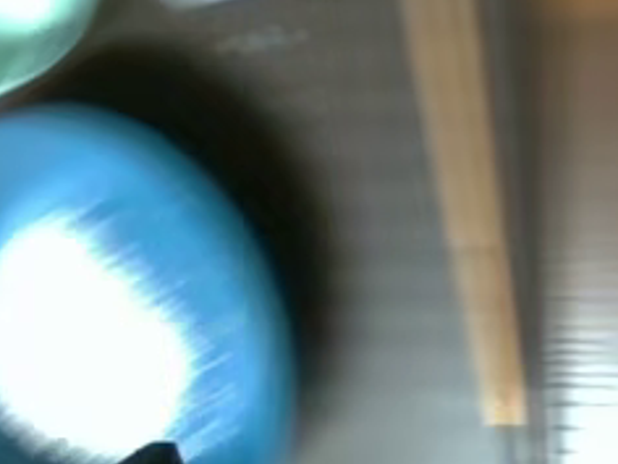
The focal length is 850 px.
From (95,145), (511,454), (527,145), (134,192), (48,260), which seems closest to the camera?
(527,145)

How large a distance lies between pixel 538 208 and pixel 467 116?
0.044 meters

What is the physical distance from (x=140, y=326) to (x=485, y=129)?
0.188 metres

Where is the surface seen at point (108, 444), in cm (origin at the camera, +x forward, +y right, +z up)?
(43.3, -9.1, -10.0)

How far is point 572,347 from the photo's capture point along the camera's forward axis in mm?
318

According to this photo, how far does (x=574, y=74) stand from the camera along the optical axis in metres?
0.296

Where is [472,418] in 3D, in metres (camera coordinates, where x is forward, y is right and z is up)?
(0.341, 0.067, -0.075)

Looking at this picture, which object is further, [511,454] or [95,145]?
[95,145]

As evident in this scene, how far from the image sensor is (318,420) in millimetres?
378

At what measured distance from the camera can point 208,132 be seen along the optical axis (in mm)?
375

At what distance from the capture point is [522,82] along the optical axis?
30.4cm

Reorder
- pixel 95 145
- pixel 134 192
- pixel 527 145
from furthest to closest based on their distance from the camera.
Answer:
pixel 134 192, pixel 95 145, pixel 527 145

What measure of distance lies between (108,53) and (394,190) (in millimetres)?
144

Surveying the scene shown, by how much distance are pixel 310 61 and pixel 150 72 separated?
3.04 inches

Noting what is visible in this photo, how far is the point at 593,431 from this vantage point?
12.60 inches

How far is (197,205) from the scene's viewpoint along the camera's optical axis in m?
0.382

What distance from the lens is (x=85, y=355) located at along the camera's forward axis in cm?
42.8

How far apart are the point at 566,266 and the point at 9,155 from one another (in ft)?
0.774

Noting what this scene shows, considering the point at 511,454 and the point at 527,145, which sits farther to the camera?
the point at 511,454

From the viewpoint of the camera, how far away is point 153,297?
0.403 m

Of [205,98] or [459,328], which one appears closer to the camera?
[459,328]

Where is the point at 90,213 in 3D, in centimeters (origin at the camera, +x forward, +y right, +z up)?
(40.9, -9.5, 0.9)
